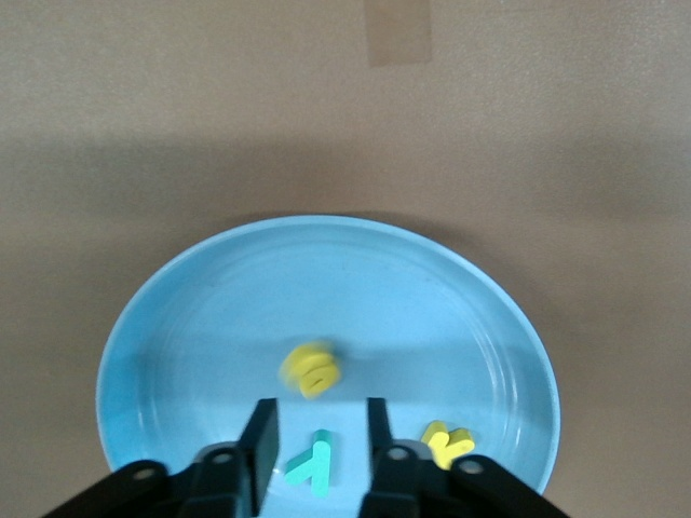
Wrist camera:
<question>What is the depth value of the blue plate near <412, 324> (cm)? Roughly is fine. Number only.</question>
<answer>18</answer>
